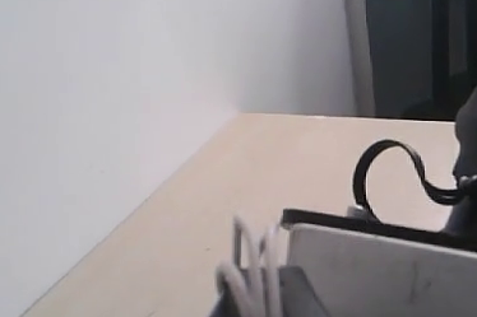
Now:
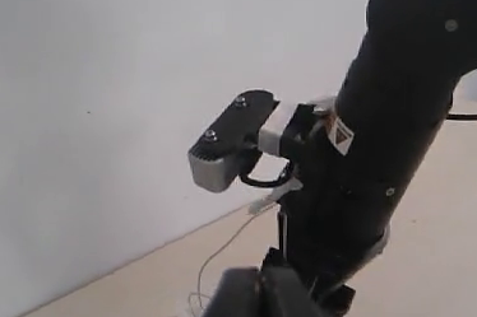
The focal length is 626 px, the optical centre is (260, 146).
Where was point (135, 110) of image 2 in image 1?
out of view
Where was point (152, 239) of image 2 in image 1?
out of view
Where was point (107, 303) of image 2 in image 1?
out of view
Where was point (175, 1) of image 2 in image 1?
out of view
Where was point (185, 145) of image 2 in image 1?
out of view
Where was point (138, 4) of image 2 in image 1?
out of view
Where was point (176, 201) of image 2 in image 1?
out of view
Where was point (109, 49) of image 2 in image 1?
out of view
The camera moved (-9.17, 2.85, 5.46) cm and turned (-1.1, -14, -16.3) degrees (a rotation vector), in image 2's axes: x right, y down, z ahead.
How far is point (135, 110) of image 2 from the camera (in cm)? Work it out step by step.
Same point in image 1: out of view, so can't triangulate
Depth ≈ 55.9 cm
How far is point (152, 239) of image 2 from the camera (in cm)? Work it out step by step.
Same point in image 1: out of view, so can't triangulate
Depth ≈ 63.1 cm
